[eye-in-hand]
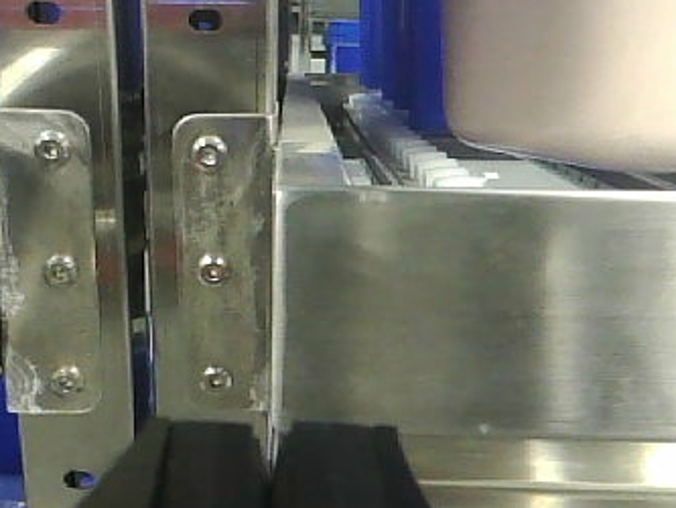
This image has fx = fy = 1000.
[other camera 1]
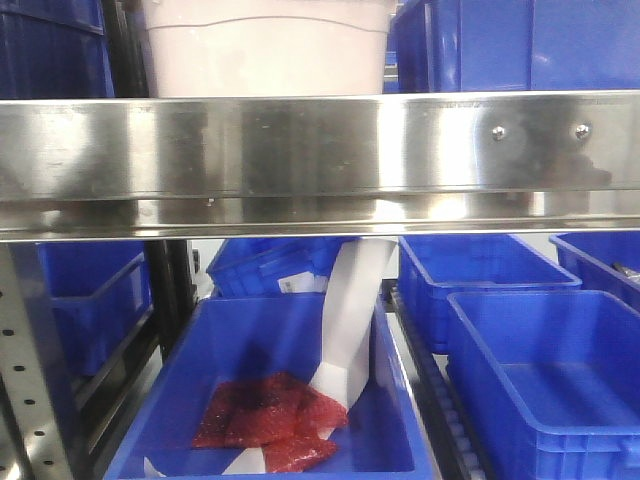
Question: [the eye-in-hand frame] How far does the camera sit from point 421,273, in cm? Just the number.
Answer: 26.3

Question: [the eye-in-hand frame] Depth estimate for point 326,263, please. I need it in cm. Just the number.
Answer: 26.5

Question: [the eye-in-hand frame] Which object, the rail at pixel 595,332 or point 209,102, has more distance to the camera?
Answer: point 209,102

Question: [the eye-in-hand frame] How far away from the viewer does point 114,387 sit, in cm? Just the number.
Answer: 39.8

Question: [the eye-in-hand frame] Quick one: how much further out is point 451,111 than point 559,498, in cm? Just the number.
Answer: 30.8

